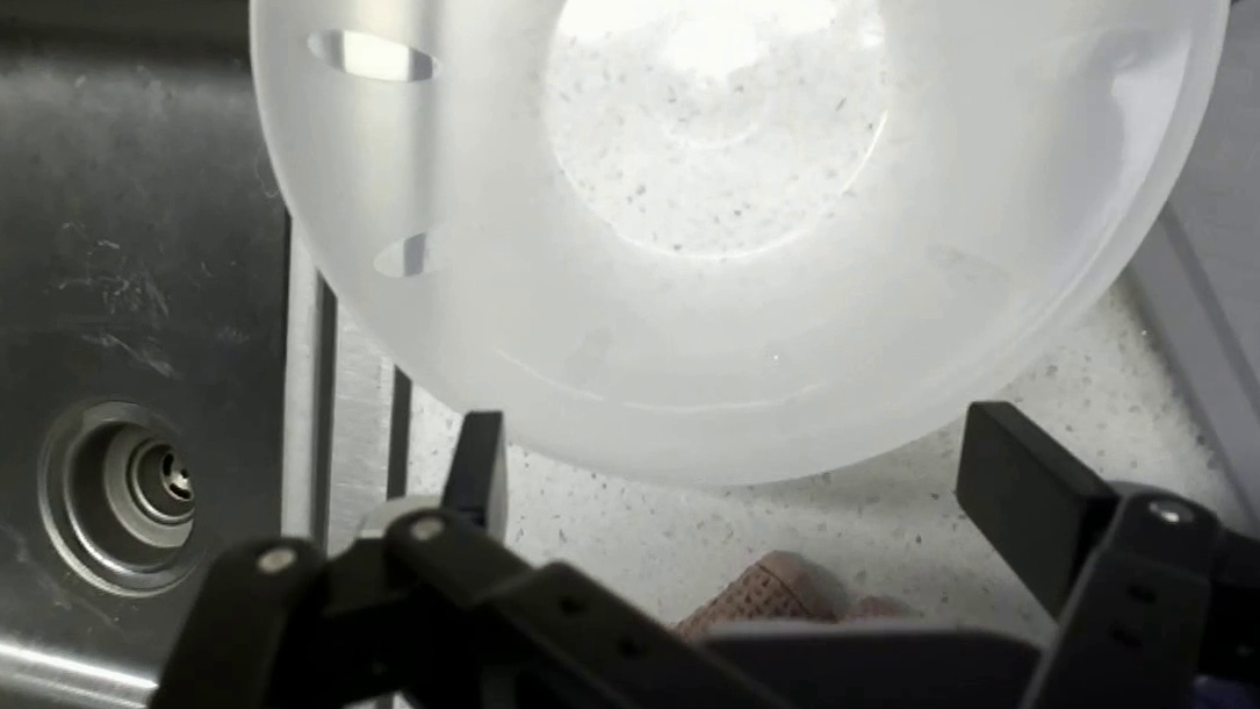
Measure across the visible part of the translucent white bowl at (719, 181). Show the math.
True size ≈ 18.5 cm
Opposite edges: (292, 209), (1158, 209)
Apparent size = 1158 - 292 = 866 px
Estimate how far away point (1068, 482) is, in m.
0.126
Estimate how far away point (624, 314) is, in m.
0.262
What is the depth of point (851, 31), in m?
0.250
